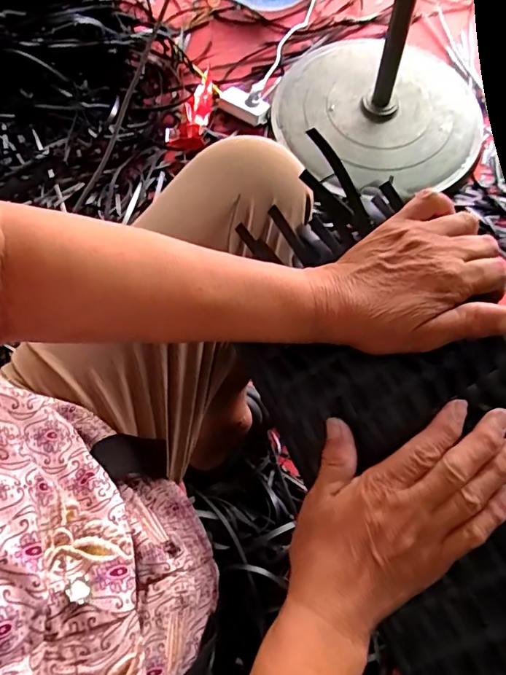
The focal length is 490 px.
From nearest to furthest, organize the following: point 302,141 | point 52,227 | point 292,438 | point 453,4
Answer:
point 52,227 < point 292,438 < point 302,141 < point 453,4

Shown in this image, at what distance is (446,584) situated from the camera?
1.094 ft

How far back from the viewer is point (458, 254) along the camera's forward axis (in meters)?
0.333

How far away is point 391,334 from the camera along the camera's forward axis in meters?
0.327

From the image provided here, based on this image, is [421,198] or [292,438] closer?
[421,198]

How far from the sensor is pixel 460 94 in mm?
1078

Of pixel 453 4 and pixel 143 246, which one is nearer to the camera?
pixel 143 246

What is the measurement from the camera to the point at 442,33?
1224 mm

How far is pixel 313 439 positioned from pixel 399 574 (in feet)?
0.362

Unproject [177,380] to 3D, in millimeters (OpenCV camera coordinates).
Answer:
(-68, 38, 445)

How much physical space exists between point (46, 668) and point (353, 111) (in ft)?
3.514

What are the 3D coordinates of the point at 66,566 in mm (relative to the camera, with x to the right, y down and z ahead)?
(-88, 107, 232)

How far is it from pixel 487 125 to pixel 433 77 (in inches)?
6.34

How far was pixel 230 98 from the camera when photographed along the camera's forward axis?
1076 mm

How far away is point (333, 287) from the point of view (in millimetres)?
339

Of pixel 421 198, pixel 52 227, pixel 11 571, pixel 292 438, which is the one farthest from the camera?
pixel 292 438

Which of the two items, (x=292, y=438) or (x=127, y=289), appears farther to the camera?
(x=292, y=438)

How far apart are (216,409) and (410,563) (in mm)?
382

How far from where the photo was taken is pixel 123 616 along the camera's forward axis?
221 millimetres

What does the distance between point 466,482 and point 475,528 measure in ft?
0.094

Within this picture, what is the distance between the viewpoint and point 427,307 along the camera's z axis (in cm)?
32.0

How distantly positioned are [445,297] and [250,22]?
1.163 metres

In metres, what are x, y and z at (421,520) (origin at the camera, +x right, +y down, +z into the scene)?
(0.105, 0.114, 0.306)
